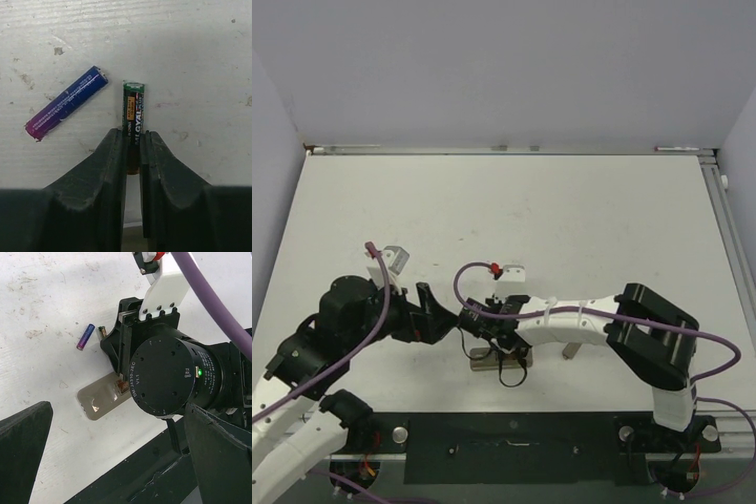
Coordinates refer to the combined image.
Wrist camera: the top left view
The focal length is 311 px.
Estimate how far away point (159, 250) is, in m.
0.067
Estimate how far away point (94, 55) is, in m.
0.144
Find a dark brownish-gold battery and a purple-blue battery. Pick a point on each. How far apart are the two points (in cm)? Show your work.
Dark brownish-gold battery: pixel (133, 106), depth ~ 14.0 cm
Purple-blue battery: pixel (66, 103), depth ~ 13.9 cm
Gap in the image plane ~ 3.0 cm
Depth gap = 14.0 - 13.9 = 0.1 cm
Total distance = sqrt(gap in the image plane**2 + depth gap**2) = sqrt(3.0**2 + 0.1**2) = 3.0 cm
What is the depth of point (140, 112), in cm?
14.2
